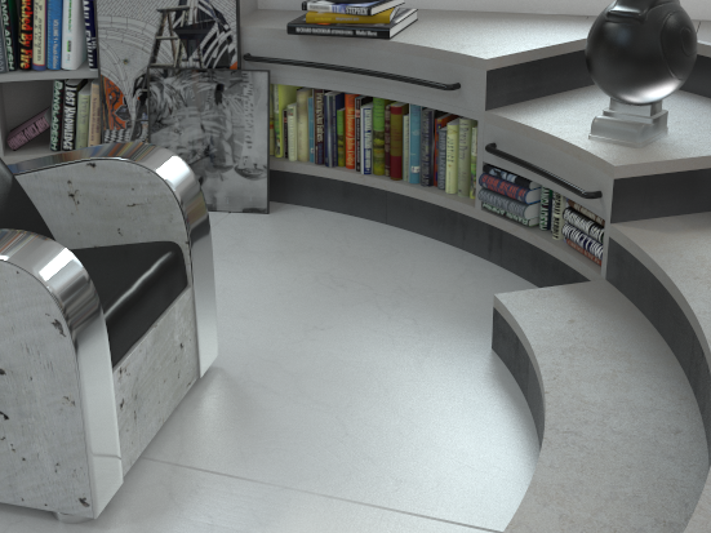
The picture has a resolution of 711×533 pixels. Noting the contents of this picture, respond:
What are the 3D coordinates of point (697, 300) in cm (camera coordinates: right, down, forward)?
(83, 8, 286)

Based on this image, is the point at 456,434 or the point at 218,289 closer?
the point at 456,434

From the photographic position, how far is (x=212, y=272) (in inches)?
124

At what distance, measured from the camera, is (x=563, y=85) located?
3.99m

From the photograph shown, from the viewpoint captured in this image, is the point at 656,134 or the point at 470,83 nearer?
the point at 656,134

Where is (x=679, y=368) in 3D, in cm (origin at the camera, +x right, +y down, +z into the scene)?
(80, 25, 290)

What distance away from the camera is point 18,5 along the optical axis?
4625mm

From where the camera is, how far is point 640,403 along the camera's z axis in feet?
9.00

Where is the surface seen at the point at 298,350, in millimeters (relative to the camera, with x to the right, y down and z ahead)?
(-168, 246, 3362)

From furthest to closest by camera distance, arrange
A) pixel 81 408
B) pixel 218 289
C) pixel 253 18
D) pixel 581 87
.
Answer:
pixel 253 18 → pixel 581 87 → pixel 218 289 → pixel 81 408

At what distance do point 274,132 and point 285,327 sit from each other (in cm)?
119

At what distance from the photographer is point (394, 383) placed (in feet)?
10.4

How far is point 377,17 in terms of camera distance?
4.06m

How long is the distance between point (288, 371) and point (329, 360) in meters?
0.13

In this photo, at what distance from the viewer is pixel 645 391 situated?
2794 millimetres

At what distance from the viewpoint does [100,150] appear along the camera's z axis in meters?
3.02

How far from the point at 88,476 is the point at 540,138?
5.96 ft

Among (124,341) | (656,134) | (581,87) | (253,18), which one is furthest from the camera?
(253,18)

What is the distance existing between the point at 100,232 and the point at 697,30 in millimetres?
2276

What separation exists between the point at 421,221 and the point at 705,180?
112cm

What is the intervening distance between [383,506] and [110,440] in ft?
2.11

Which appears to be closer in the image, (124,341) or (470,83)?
(124,341)

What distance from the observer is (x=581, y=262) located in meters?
3.52
